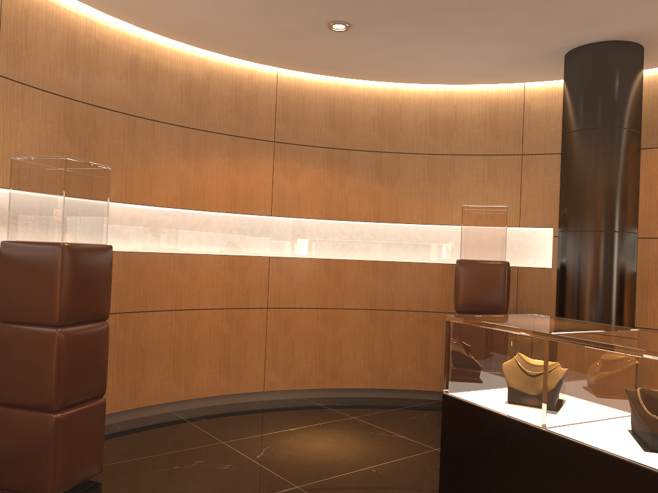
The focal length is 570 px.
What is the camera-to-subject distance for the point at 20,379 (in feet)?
10.8

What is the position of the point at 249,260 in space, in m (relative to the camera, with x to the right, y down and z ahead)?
(-0.78, 0.14, 5.58)

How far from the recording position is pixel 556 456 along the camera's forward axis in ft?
7.04

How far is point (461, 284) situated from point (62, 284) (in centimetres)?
332

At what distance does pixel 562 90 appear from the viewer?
5.71 meters

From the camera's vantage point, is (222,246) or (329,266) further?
(329,266)

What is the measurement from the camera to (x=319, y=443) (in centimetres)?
450

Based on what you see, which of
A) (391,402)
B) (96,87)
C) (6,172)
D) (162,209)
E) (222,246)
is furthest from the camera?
(391,402)

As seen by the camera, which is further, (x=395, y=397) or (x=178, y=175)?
(x=395, y=397)

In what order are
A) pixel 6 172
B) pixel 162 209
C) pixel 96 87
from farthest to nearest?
pixel 162 209 → pixel 96 87 → pixel 6 172

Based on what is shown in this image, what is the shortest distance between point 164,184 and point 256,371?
2.03m

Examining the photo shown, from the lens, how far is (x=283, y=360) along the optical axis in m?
5.75

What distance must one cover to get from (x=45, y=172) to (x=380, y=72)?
3.39m

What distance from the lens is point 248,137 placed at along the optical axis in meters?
5.57

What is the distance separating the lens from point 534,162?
19.0 feet

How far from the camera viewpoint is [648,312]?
17.2 ft

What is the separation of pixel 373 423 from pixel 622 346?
3432mm

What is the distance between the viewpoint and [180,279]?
204 inches

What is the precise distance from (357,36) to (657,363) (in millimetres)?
3685

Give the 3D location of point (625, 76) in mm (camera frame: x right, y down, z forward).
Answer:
(2383, -1371, 4578)

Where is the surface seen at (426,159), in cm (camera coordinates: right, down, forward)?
(104, -92, 603)

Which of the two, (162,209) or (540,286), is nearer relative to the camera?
(162,209)

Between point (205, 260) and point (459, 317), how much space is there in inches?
126
